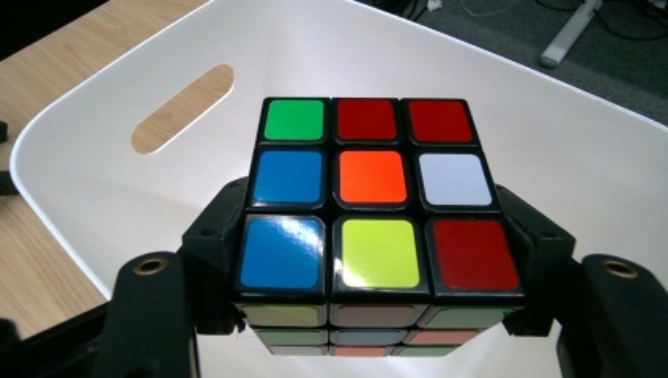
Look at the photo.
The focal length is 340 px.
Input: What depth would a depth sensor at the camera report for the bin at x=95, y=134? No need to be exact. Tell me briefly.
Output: Roughly 181 millimetres from the viewpoint.
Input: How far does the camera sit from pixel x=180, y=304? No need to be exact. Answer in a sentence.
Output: Its depth is about 58 millimetres.
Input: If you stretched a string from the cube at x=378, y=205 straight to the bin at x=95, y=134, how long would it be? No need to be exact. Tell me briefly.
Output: Around 173 millimetres.
